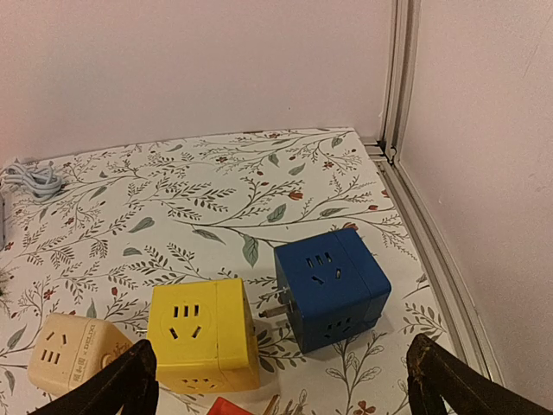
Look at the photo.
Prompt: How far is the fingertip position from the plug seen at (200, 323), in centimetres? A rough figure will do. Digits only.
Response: 7

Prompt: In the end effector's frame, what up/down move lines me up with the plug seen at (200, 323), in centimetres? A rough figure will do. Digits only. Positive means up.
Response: -4

